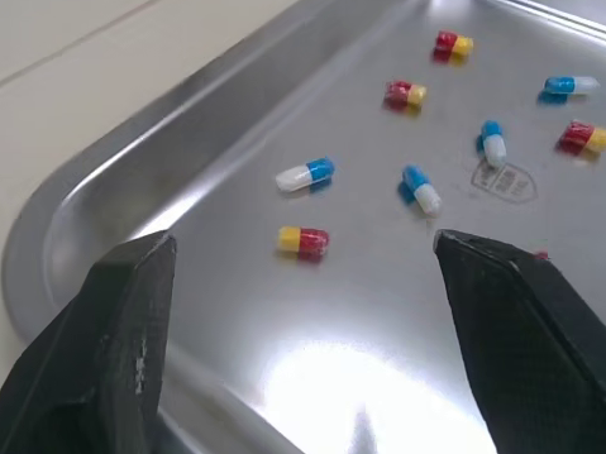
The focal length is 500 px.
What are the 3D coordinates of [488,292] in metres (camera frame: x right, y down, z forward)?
(0.030, 0.011, 0.084)

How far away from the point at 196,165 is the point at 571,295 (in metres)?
0.14

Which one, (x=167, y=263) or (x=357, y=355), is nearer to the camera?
(x=167, y=263)

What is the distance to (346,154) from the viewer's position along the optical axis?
19.9cm

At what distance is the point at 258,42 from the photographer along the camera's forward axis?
19.9 centimetres

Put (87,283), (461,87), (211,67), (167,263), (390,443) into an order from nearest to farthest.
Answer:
(87,283)
(167,263)
(390,443)
(211,67)
(461,87)

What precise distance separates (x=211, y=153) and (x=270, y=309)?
69 millimetres

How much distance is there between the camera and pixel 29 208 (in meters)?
0.14

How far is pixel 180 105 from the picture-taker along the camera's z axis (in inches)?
6.80

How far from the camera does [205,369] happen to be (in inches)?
5.56

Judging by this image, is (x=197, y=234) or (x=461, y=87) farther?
(x=461, y=87)

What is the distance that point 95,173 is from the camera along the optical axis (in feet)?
0.50

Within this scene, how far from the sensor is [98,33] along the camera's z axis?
9.30 inches

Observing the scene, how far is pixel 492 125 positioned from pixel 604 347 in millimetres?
152

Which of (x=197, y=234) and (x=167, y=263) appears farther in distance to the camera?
(x=197, y=234)

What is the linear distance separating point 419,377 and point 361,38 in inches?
6.78

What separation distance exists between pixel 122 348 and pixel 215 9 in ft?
0.76

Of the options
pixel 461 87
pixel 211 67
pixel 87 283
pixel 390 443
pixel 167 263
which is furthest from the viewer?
pixel 461 87

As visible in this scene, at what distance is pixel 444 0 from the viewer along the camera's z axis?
27.5 centimetres

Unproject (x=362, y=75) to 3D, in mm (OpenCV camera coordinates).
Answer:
(28, -71, 231)

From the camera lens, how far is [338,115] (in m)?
0.21

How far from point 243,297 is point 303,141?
0.246 feet

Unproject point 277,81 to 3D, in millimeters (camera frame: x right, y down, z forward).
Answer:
(-11, -62, 210)
